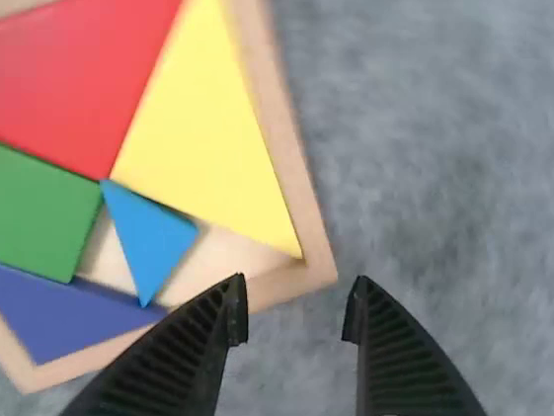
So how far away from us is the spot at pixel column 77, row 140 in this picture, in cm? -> It's 14.2 cm away.
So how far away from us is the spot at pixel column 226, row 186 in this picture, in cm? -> Estimated at 15.9 cm.
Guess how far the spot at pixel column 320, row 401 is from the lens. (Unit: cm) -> The spot at pixel column 320, row 401 sits about 20.8 cm away.
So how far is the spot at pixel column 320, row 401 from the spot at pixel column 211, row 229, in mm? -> 102 mm
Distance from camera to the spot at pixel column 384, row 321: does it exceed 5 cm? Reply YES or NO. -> YES.
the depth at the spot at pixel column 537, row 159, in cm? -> The camera is 18.4 cm from the spot at pixel column 537, row 159.
